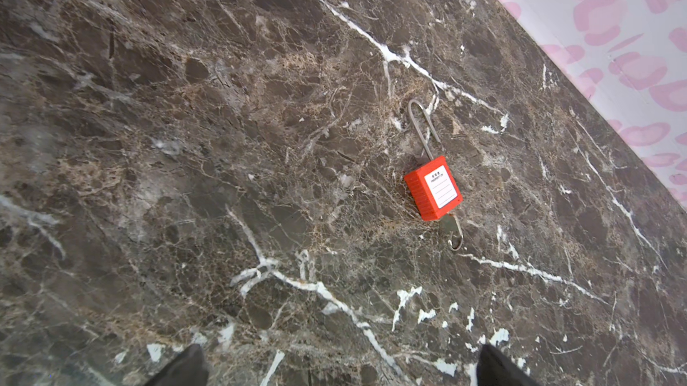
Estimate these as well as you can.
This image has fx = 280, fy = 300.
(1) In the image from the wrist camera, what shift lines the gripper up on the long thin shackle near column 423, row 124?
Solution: Just 9.1 cm right and 2.5 cm up.
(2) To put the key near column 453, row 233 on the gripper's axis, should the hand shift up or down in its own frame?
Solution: The gripper should go down.
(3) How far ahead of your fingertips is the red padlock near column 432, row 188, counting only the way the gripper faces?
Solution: About 16.7 cm along the axis.
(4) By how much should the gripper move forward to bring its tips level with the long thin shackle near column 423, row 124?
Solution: The long thin shackle near column 423, row 124: 22.6 cm.
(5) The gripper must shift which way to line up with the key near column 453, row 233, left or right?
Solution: The answer is right.
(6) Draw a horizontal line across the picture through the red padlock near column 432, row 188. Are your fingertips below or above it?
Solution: In the picture, the fingertips are below the red padlock near column 432, row 188.
